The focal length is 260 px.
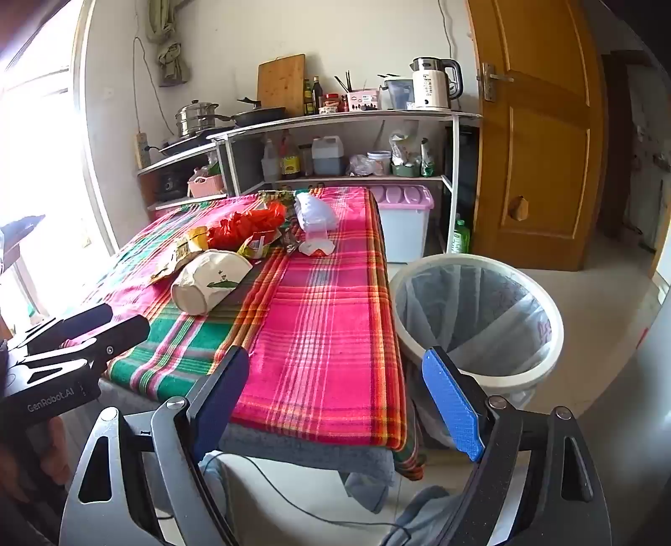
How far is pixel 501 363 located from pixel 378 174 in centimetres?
112.0

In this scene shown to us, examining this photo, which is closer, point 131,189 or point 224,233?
point 224,233

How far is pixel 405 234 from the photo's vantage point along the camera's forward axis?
3.665ft

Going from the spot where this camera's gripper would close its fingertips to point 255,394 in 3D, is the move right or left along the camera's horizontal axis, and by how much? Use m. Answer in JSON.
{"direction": "left", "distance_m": 0.055}

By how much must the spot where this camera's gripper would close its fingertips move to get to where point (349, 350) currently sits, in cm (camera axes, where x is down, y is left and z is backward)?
(1.6, -1.1, -6.6)

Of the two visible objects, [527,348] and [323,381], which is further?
[527,348]

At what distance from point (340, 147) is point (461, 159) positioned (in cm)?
61.3

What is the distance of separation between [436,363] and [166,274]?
1.116 ft

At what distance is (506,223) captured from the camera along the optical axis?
1000mm

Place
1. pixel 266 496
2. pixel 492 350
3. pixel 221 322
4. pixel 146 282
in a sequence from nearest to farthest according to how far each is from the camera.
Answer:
pixel 221 322, pixel 146 282, pixel 492 350, pixel 266 496

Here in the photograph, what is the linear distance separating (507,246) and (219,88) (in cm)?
194.1

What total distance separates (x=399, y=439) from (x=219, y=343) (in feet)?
0.543

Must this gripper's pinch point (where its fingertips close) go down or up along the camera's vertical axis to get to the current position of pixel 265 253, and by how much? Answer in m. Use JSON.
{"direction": "up", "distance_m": 0.076}

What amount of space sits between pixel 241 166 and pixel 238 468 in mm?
1259

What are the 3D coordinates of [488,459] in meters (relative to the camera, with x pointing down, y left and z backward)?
(0.043, -0.038, -0.043)

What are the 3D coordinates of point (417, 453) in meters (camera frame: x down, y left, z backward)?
(0.143, -0.070, -0.174)

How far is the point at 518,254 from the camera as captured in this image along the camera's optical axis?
1.062 m

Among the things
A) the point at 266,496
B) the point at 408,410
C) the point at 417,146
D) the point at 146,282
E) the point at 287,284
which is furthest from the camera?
the point at 417,146

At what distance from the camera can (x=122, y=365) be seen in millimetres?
176

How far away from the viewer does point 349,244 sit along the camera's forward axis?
34.6cm

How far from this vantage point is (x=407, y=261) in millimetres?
1209

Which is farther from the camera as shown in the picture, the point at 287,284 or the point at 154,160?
the point at 154,160

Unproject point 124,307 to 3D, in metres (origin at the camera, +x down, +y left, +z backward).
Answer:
(0.034, 0.291, -0.270)

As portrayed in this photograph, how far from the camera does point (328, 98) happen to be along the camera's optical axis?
44.19 inches

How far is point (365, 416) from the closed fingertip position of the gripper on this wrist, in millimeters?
54

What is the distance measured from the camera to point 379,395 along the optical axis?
159 millimetres

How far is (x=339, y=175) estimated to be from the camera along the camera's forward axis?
1.286 metres
